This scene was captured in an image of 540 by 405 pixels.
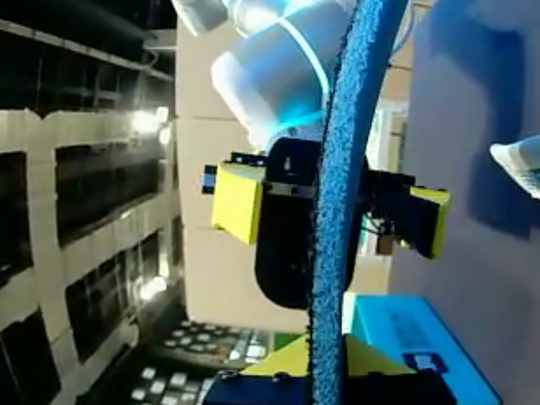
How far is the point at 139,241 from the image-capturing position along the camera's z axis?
22.066 ft

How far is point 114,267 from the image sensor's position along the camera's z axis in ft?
20.34

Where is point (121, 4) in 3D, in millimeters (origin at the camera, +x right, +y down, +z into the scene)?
(-2484, -3078, 4977)

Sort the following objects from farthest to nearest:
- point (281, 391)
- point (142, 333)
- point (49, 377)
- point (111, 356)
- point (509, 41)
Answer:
1. point (142, 333)
2. point (111, 356)
3. point (49, 377)
4. point (509, 41)
5. point (281, 391)

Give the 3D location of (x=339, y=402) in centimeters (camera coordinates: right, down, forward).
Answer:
(1.3, 4.2, 6.9)

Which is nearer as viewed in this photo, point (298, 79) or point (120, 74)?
point (298, 79)

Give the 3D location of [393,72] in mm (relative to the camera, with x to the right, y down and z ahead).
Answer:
(677, -733, 1905)

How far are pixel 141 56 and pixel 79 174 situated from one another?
2335mm

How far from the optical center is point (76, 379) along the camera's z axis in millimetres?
5099

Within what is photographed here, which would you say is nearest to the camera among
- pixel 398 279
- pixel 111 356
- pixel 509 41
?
pixel 509 41

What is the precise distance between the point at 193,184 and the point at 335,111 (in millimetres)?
2464

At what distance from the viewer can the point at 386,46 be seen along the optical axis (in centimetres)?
5.8

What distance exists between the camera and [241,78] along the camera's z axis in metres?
0.35

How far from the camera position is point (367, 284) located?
95.54 inches

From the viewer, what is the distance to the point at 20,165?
4.07 metres

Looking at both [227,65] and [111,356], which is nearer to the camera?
[227,65]

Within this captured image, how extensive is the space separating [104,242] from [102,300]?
1.02 metres

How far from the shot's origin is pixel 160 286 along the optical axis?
733.6 cm

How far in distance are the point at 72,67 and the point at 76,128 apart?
0.91 meters

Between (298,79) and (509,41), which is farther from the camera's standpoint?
(509,41)

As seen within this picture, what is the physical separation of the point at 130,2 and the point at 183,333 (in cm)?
615.2

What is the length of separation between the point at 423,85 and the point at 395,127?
86.9cm

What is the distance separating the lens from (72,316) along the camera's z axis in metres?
5.18
